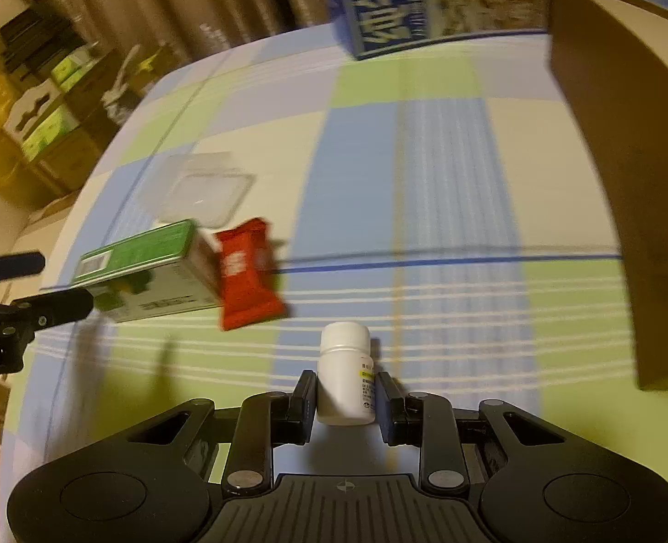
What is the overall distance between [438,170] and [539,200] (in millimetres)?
74

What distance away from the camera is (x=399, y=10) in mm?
296

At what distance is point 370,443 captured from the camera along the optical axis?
152 mm

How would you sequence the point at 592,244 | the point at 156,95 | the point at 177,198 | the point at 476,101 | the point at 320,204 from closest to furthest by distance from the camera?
the point at 592,244, the point at 320,204, the point at 476,101, the point at 177,198, the point at 156,95

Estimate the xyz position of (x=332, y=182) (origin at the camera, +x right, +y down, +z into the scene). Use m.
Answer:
(-0.001, -0.066, 0.248)

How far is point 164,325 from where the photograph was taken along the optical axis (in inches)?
8.81

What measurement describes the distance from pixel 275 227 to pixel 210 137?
174 mm

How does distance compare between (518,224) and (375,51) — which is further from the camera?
(375,51)

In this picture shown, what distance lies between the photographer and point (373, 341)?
0.592 feet

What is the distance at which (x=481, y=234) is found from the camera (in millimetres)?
196

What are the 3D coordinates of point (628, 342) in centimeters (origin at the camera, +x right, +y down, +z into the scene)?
(16.5, 3.6, 13.7)

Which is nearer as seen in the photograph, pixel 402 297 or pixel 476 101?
pixel 402 297

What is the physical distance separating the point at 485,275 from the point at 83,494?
0.198m

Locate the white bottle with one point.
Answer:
(343, 377)

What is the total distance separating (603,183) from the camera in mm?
184

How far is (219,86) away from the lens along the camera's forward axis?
1.333ft

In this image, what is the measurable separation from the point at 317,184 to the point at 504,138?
0.151 meters

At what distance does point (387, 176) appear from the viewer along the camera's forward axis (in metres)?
0.238
